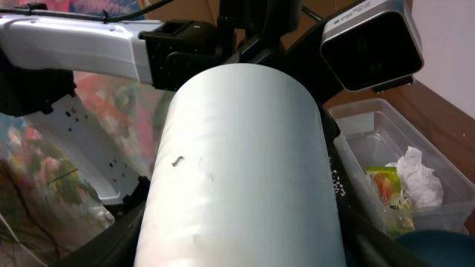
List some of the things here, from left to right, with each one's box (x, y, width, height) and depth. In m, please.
- clear plastic bin: [330, 99, 145, 138], 0.610 m
- yellow snack wrapper: [366, 167, 49, 70], 0.444 m
- crumpled white tissue: [387, 147, 57, 61], 0.419 m
- dark blue round object: [396, 230, 79, 37], 0.355 m

